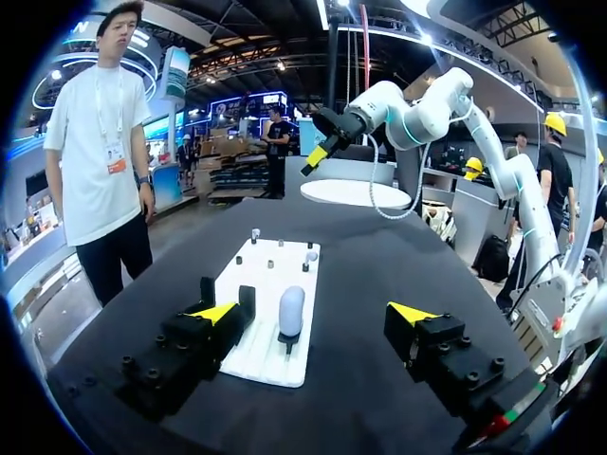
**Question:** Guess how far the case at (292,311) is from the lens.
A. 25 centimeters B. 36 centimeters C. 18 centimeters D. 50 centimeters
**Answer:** C. 18 centimeters

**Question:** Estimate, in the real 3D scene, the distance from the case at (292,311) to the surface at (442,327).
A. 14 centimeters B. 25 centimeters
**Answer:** A. 14 centimeters

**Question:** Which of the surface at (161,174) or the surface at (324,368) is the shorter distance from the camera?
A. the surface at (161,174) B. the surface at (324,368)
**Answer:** B. the surface at (324,368)

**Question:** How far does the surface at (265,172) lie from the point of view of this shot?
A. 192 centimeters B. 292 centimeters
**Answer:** B. 292 centimeters

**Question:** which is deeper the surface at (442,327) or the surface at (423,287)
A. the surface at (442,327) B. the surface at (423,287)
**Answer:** B. the surface at (423,287)

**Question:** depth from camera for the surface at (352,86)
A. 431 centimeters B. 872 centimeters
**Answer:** A. 431 centimeters

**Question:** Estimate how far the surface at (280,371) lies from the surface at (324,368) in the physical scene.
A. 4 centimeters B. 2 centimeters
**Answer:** A. 4 centimeters

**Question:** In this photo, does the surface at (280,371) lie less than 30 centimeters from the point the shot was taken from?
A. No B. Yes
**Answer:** B. Yes

